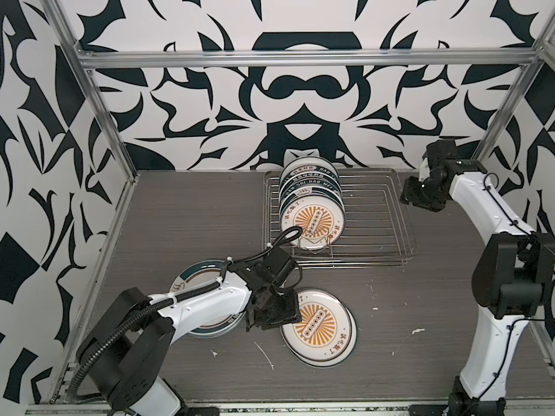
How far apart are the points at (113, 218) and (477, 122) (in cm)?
120.2
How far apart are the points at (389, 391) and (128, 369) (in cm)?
59.3
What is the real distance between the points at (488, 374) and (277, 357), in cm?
43.6
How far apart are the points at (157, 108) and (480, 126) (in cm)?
100.6
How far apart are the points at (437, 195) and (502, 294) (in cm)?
30.5
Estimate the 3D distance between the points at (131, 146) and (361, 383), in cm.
97.1
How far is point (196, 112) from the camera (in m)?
1.096
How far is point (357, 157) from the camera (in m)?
1.232
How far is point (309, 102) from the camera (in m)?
1.071
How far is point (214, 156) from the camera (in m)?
1.220
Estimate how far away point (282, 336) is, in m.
0.834
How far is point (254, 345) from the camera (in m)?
0.869
